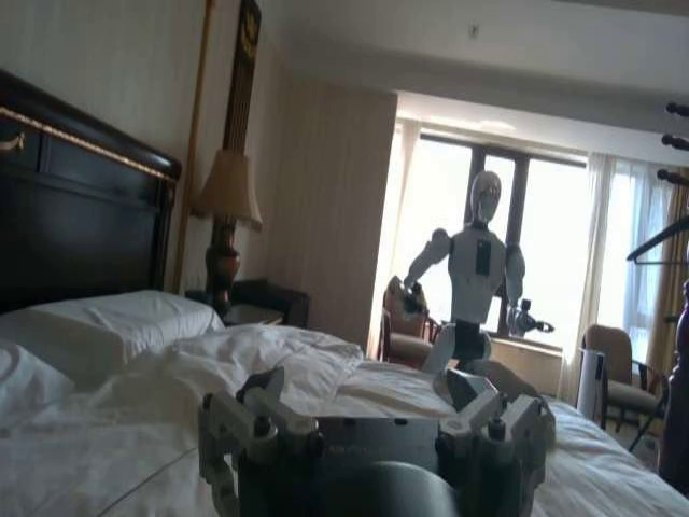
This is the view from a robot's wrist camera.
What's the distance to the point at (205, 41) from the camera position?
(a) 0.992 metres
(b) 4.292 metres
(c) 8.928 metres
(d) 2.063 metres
d
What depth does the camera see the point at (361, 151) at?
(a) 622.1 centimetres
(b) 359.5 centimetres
b
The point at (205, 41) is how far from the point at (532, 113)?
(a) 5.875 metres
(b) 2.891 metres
b
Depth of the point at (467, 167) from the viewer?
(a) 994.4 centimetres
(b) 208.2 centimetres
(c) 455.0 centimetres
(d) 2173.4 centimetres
c
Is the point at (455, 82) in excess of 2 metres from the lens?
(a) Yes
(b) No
a
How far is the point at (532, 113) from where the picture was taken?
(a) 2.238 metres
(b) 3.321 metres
b
